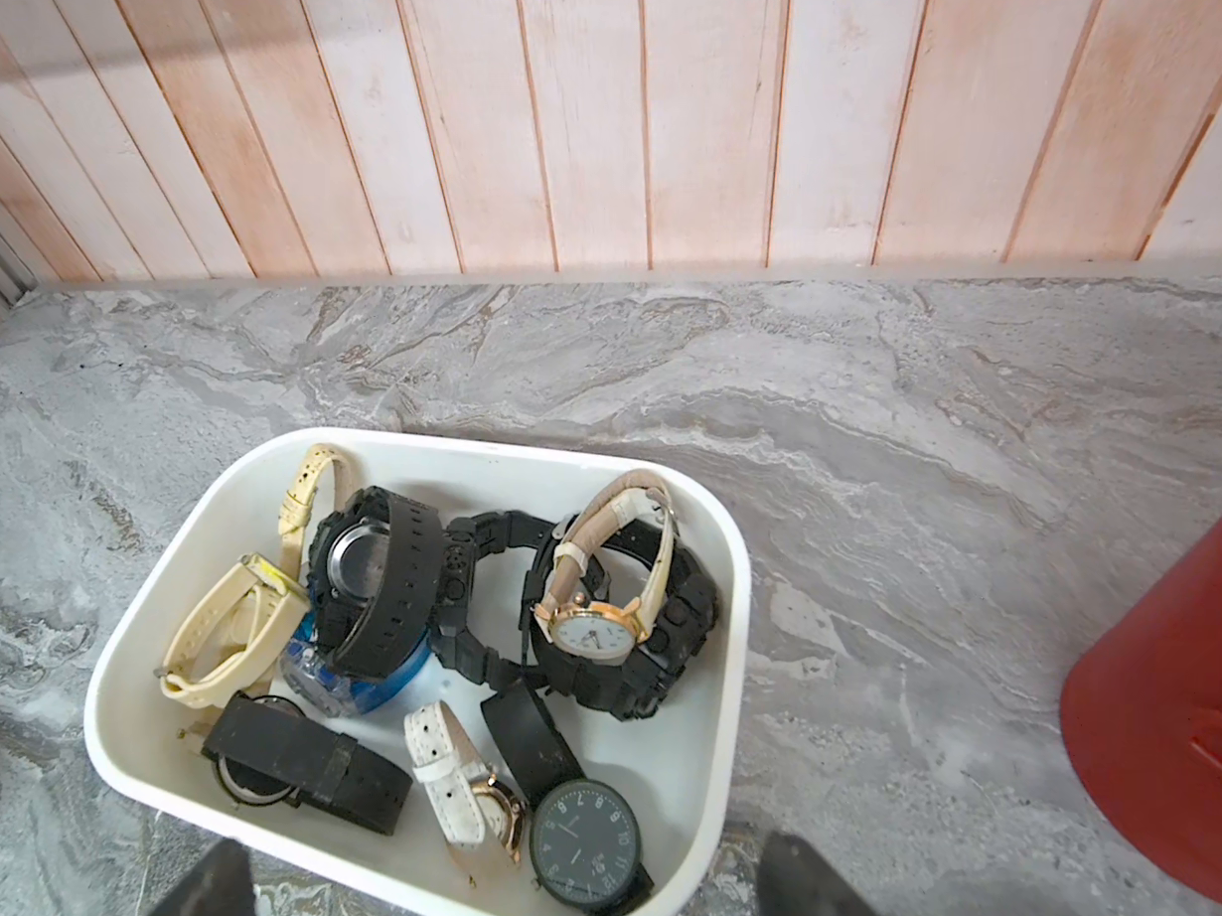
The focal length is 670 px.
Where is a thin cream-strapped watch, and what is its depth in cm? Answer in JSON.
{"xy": [595, 632], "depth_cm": 23.5}
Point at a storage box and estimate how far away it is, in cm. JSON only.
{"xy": [662, 760], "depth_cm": 25.9}
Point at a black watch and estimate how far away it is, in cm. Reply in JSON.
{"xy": [377, 640], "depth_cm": 25.3}
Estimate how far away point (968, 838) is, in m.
0.231
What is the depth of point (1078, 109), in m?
0.331
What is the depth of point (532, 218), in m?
0.469
